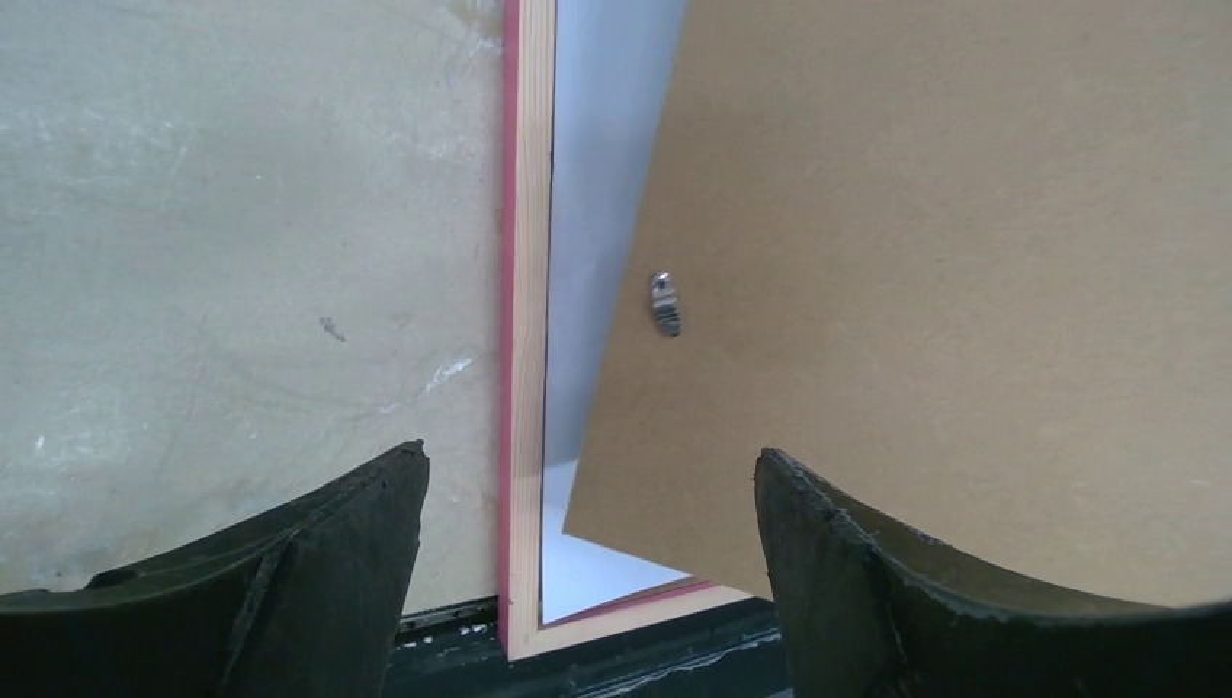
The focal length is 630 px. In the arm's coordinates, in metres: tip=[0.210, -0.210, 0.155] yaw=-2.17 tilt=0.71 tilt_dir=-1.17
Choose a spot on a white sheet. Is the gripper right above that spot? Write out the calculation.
White sheet: pixel (613, 32)
Where the gripper would land: (467, 335)
Gap right in the image ≈ 0.067 m
Gap up in the image ≈ 0.126 m
Image right, in the arm's axes = (cos(yaw), sin(yaw)) = (cos(-2.17), sin(-2.17)) = (-0.564, -0.826)
Image up, in the arm's axes = (-sin(yaw), cos(yaw)) = (0.826, -0.564)
Move = gap right × image right + gap up × image up = 0.067 × (-0.564, -0.826) + 0.126 × (0.826, -0.564) = (0.066, -0.126) m
Goal = tip + move = (0.210, -0.210) + (0.066, -0.126) = (0.276, -0.336) m
Length of the move = √(0.066² + (-0.126)²) = 0.142 m
Lined up (within 0.02 m)? 0.142 ≥ 0.02, so no
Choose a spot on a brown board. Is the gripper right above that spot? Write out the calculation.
Brown board: pixel (934, 226)
Where the gripper would land: (467, 335)
Gap right in the image ≈ 0.119 m
Gap up in the image ≈ 0.051 m
Image right, in the arm's axes = (cos(yaw), sin(yaw)) = (cos(-2.17), sin(-2.17)) = (-0.564, -0.826)
Image up, in the arm's axes = (-sin(yaw), cos(yaw)) = (0.826, -0.564)
Move = gap right × image right + gap up × image up = 0.119 × (-0.564, -0.826) + 0.051 × (0.826, -0.564) = (-0.025, -0.127) m
Goal = tip + move = (0.210, -0.210) + (-0.025, -0.127) = (0.185, -0.337) m
Length of the move = √((-0.025)² + (-0.127)²) = 0.129 m
Lined up (within 0.02 m)? 0.129 ≥ 0.02, so no
